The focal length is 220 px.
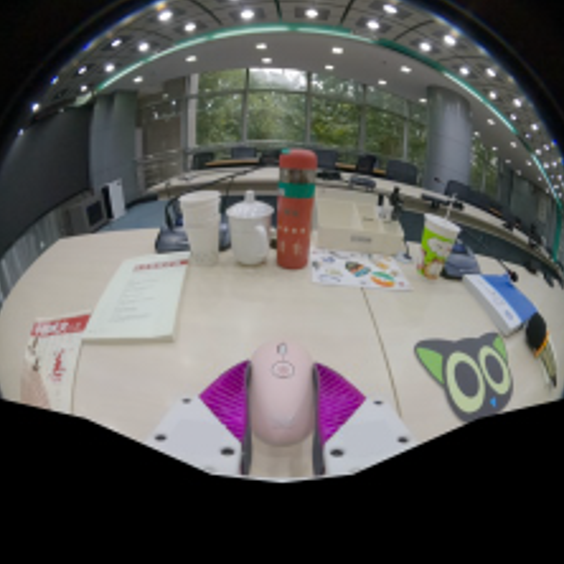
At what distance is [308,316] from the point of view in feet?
1.069

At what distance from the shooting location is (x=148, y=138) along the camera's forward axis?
11.824 feet

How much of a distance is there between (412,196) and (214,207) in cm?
155.9

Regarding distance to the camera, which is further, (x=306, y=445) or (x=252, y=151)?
(x=252, y=151)

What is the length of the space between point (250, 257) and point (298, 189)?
0.155 meters

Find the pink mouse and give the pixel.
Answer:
(278,397)

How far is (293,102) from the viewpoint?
3.612m

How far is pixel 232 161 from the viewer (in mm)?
3073

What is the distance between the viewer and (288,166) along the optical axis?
333 millimetres

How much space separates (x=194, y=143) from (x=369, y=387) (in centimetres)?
540.7

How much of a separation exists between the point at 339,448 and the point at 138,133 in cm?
591.1

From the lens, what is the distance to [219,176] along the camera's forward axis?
1.582 meters

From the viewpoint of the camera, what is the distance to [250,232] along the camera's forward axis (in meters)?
0.383

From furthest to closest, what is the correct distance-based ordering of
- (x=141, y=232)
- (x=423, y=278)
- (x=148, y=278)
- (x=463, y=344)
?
1. (x=141, y=232)
2. (x=423, y=278)
3. (x=148, y=278)
4. (x=463, y=344)

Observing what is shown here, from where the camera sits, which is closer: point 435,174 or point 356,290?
point 356,290

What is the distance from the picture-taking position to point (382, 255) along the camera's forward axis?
0.503 metres

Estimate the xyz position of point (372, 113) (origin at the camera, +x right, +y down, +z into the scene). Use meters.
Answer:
(2.067, -3.872, 3.629)

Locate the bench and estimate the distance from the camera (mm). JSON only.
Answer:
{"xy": [240, 316], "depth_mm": 320}

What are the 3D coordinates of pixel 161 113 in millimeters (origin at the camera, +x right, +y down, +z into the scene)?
(-2754, -3846, 3292)
